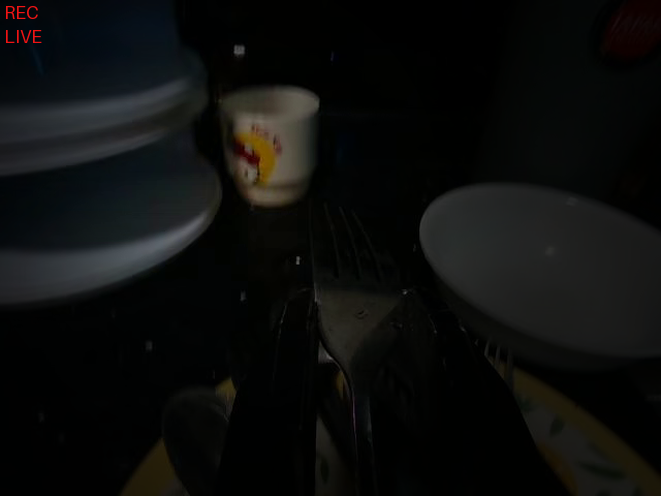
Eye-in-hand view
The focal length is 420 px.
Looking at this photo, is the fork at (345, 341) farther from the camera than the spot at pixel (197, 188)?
no
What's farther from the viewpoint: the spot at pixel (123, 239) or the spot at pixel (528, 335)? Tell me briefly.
Farther: the spot at pixel (123, 239)
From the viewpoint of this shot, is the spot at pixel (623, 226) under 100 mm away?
no
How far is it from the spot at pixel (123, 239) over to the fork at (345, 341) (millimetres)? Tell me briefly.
Around 240 mm, point to point.
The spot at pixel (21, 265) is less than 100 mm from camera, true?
no
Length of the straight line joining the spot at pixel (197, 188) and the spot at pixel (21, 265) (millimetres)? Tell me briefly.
About 127 mm, straight-line.
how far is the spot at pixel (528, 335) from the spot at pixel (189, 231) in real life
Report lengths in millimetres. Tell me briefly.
~222 mm
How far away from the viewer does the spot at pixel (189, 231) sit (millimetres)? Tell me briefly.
295 mm from the camera.
